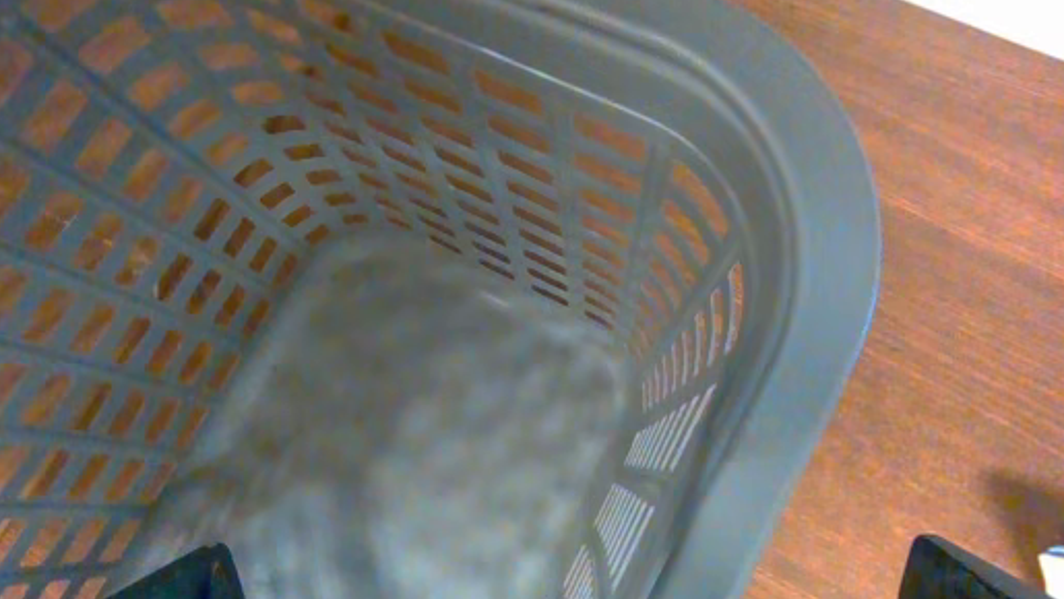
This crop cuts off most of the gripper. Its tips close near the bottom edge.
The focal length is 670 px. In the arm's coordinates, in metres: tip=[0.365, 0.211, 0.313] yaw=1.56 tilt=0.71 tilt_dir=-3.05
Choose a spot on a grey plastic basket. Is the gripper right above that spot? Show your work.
Grey plastic basket: at (191, 120)
Where the gripper would land: (620, 526)
Error right in the image ≈ -0.188 m
Error up in the image ≈ 0.177 m
Image right, in the arm's axes = (cos(yaw), sin(yaw)) = (cos(1.56), sin(1.56)) = (0.011, 1.000)
Image up, in the arm's axes = (-sin(yaw), cos(yaw)) = (-1.000, 0.011)
Move = error right · image right + error up · image up = -0.188 · (0.011, 1.000) + 0.177 · (-1.000, 0.011) = (-0.179, -0.186) m
Goal = tip + move = (0.365, 0.211) + (-0.179, -0.186) = (0.186, 0.025) m
Distance to move = √((-0.179)² + (-0.186)²) = 0.258 m
Lined up (within 0.02 m)? 0.258 ≥ 0.02, so no
